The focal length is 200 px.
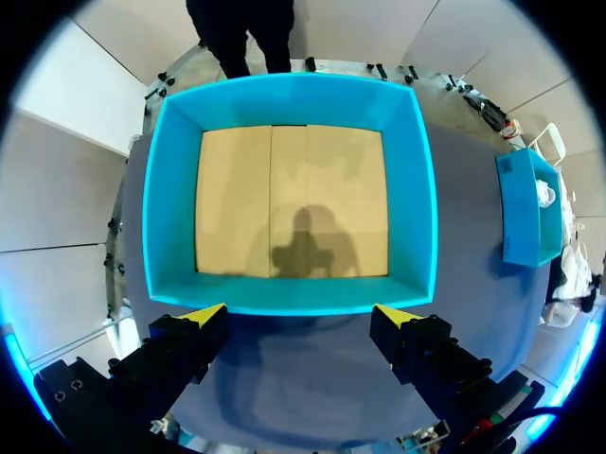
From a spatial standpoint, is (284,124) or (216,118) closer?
(216,118)

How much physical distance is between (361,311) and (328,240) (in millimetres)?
156

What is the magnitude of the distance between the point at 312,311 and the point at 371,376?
319mm

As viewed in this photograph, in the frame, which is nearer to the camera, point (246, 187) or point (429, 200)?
point (429, 200)

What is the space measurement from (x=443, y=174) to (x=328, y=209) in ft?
0.910

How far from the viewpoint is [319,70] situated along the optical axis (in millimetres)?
1066

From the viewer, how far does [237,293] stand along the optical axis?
0.811 feet

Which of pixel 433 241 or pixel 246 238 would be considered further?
pixel 246 238

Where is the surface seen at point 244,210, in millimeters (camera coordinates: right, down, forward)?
(-99, -37, 339)

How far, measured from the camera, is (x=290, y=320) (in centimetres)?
34.5

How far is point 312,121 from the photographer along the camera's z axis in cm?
32.4

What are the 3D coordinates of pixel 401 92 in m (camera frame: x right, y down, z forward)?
(0.143, -0.200, 0.209)

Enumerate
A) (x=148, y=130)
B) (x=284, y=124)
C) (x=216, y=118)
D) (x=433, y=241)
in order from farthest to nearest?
1. (x=148, y=130)
2. (x=284, y=124)
3. (x=216, y=118)
4. (x=433, y=241)

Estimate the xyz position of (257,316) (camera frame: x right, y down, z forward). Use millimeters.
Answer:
(-83, 159, 345)

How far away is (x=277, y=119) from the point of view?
0.318 metres

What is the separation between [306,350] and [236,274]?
0.201 meters

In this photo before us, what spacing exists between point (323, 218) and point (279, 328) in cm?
21.9

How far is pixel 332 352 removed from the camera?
13.60 inches

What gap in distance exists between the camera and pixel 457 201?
34.4 centimetres

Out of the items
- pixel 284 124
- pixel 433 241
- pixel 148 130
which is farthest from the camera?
pixel 148 130

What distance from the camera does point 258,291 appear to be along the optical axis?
26.0 centimetres

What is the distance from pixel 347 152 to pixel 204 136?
0.280 meters

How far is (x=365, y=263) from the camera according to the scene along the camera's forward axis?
1.116ft
